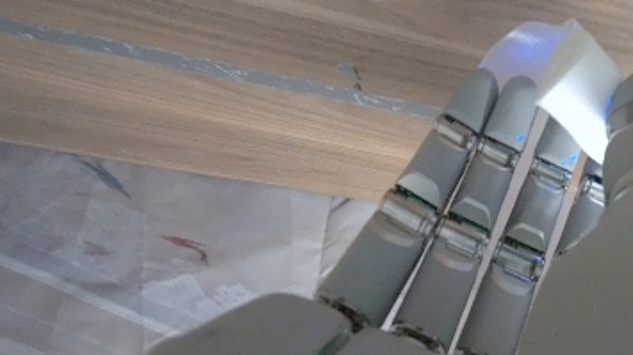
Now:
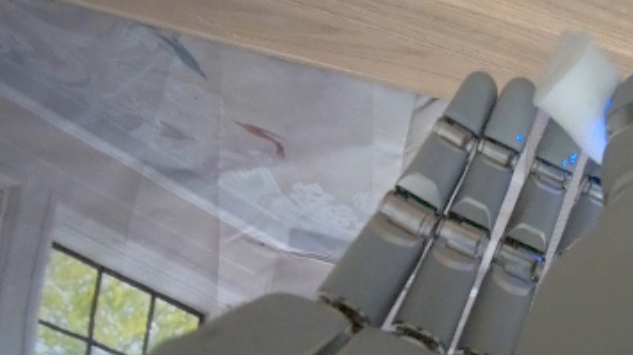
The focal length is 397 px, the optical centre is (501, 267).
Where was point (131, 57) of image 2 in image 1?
[53, 184]
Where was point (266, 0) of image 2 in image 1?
[185, 142]
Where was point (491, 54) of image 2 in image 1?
[387, 174]
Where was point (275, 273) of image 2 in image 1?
out of view
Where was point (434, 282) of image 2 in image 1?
moved
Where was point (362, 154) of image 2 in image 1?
[283, 253]
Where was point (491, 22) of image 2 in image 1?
[380, 157]
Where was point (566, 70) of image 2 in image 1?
moved
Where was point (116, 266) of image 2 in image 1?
out of view
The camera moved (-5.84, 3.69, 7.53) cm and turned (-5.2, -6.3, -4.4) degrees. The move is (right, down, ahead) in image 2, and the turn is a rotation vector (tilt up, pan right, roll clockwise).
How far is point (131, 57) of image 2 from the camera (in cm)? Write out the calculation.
Match in image 1: (53, 184)
Lens distortion: small, but non-square pixels can throw off triangulation
Depth ≈ 41.9 cm
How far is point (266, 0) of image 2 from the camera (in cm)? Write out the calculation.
Match in image 1: (185, 142)
Lens distortion: small, but non-square pixels can throw off triangulation
Depth ≈ 34.1 cm
